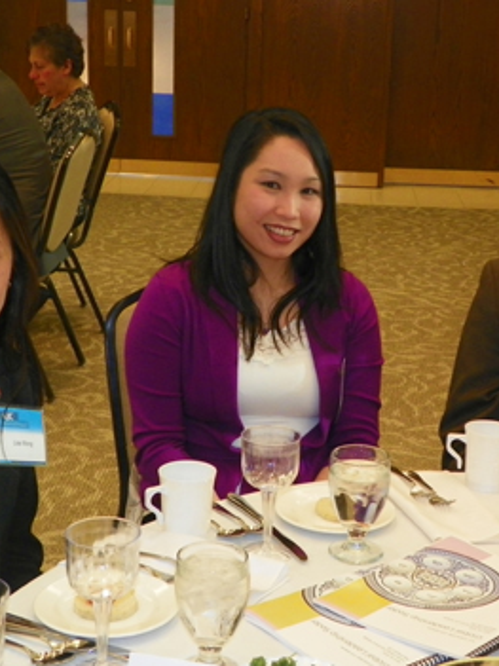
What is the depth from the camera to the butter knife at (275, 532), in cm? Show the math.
Edge pixels: (230, 494), (306, 559)
True size parallel to the image plane ~ 15.4 cm
Size in the image = sqrt((306 - 230)**2 + (559 - 494)**2) = 100 px
Focal length ~ 1110 px
Depth = focal length * true size / size in the image = 1110 * 15.4 / 100 = 170.9 cm
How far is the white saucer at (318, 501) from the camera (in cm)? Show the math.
Edge pixels: (281, 495), (390, 524)
True size parallel to the image plane ~ 18.2 cm
Size in the image = sqrt((390 - 281)**2 + (524 - 495)**2) = 113 px
Depth = focal length * true size / size in the image = 1110 * 18.2 / 113 = 178.8 cm
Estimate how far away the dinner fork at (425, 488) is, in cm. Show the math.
Edge pixels: (391, 466), (446, 505)
True size parallel to the image plane ~ 11.5 cm
Size in the image = sqrt((446 - 391)**2 + (505 - 466)**2) = 67 px
Depth = focal length * true size / size in the image = 1110 * 11.5 / 67 = 190.5 cm
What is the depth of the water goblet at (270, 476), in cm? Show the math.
Edge pixels: (270, 424), (270, 557)
True size parallel to the image plane ~ 20.3 cm
Size in the image = 557 - 424 = 133 px
Depth = focal length * true size / size in the image = 1110 * 20.3 / 133 = 169.4 cm
